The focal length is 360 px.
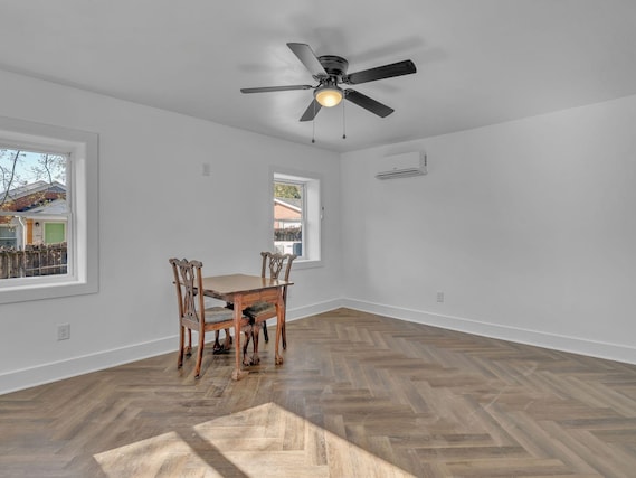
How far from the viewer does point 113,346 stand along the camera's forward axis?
10.5 ft

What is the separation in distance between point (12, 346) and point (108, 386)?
0.76m

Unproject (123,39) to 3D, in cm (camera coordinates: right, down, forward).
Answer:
(-121, -124, 226)

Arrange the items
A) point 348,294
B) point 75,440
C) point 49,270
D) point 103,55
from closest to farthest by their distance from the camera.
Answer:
1. point 75,440
2. point 103,55
3. point 49,270
4. point 348,294

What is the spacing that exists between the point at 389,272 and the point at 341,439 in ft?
10.1

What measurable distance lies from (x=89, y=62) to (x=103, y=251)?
4.95ft

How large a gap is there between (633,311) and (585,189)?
1165 mm

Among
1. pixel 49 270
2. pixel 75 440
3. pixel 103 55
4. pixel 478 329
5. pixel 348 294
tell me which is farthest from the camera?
pixel 348 294

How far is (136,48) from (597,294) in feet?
14.2

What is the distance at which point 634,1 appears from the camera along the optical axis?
6.14ft

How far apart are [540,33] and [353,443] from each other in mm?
2658

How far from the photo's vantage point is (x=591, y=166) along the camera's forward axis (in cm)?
335

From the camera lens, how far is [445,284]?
14.5ft

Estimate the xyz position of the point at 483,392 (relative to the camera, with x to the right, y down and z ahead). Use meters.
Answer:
(1.22, 1.12, 2.64)

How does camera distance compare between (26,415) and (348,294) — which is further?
(348,294)

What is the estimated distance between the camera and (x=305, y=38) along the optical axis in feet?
7.31

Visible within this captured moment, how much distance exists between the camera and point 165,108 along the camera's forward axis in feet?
11.4

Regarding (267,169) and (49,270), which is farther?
(267,169)

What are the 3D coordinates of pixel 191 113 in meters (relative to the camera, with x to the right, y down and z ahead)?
(-1.27, -1.26, 3.65)

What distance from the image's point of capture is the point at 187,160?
3.72m

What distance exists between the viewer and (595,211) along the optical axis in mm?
3354

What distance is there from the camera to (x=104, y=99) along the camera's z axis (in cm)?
316

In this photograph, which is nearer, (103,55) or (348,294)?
(103,55)
